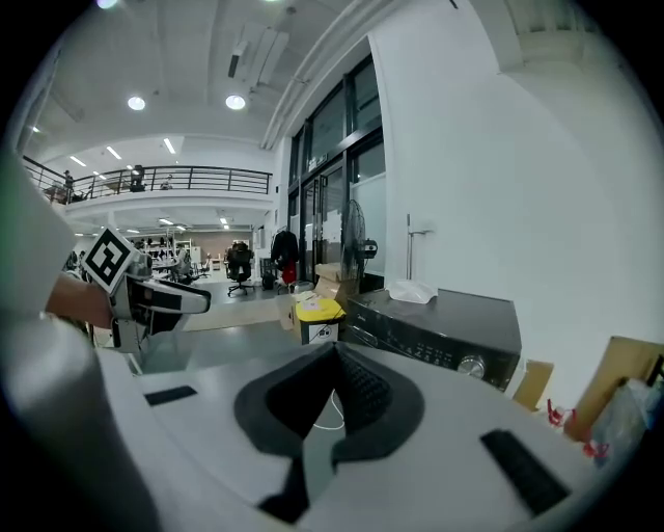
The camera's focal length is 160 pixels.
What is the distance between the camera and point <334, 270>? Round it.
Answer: Roughly 1.8 m.
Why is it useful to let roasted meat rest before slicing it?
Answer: Resting helps the meat hold on to more of its juices when it is cut.
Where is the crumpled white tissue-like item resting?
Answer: It is on top of the dark box-shaped appliance with a round knob.
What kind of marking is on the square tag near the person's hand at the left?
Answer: It has a black-and-white blocky pattern like a fiducial marker.
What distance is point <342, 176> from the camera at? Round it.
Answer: Roughly 2.2 m.
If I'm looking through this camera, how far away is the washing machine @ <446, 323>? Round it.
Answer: Roughly 0.4 m.
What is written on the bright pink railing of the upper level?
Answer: The railing is black, not pink, and no writing is visible on it.
